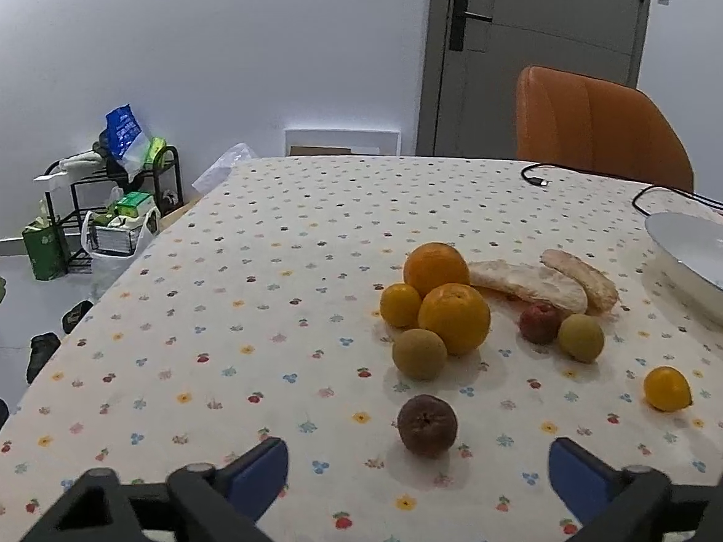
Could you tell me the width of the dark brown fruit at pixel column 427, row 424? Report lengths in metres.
Somewhere near 0.027 m.
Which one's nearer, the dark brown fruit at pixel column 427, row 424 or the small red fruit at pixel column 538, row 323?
It's the dark brown fruit.
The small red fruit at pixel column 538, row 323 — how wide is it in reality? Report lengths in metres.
roughly 0.025 m
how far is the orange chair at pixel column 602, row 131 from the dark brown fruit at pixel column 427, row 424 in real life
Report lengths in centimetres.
Straight line: 83.3 cm.
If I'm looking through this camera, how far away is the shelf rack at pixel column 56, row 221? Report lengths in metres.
Roughly 1.538 m from the viewpoint.
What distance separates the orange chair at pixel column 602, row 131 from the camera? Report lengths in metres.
0.799 m from the camera.
